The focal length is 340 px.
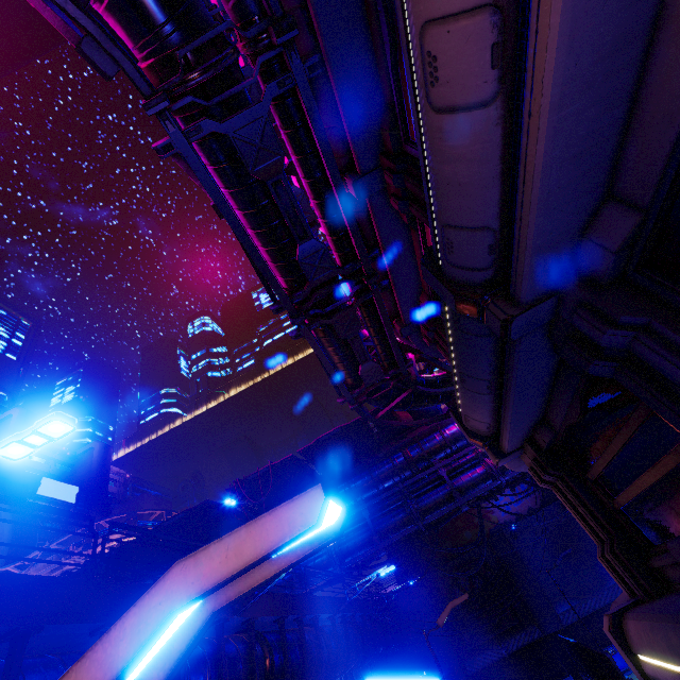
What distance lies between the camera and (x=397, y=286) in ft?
31.6

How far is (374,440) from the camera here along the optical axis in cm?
2002

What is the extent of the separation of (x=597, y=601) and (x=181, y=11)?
34381mm

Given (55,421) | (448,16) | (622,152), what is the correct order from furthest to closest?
(55,421) → (622,152) → (448,16)

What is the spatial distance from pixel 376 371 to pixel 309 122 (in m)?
7.65

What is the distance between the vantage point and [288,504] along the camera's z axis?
4.51 feet

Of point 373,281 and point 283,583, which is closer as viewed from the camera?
point 373,281

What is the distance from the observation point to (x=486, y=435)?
26.5 ft

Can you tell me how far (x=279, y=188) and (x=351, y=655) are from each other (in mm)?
19139

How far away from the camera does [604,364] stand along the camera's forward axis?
3822mm

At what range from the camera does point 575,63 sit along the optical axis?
2.24m

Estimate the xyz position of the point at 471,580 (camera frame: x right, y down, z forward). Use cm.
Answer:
(987, 1809, 2556)

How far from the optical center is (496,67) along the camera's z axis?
257 centimetres

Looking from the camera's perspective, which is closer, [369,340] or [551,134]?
[551,134]

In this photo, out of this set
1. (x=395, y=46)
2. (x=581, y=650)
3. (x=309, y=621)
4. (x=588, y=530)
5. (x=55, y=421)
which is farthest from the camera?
(x=581, y=650)

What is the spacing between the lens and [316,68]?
543 centimetres

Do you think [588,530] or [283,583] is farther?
[283,583]

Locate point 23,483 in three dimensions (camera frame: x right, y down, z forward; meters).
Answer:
(-47.18, 21.49, 50.75)

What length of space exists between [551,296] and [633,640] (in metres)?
5.72

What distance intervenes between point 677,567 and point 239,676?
9895mm

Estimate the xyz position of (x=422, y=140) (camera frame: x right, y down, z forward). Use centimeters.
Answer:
(85, -206, 352)

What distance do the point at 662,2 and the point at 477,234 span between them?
76.5 inches

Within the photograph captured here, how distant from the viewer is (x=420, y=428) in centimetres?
2123
